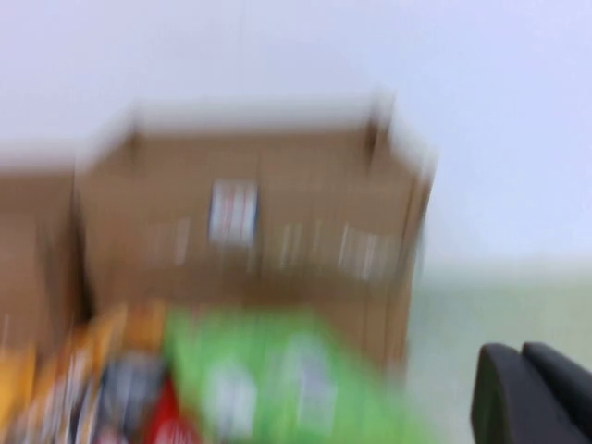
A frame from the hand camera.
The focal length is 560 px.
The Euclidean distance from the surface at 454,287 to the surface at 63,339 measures 422mm.
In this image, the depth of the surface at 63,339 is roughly 484mm.
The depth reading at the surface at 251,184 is 444mm.
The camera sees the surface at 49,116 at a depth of 630mm.
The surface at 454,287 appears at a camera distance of 657mm.
